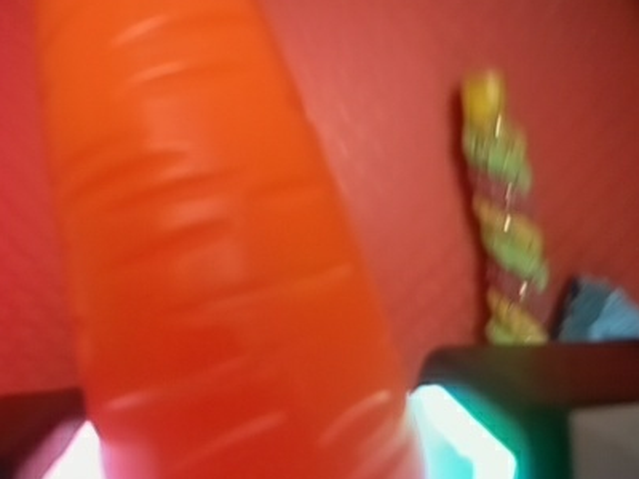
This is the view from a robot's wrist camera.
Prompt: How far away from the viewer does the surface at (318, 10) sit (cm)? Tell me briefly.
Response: 17 cm or so.

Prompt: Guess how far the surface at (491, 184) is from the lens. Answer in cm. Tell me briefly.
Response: Roughly 17 cm.

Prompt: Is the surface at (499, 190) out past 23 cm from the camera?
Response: no

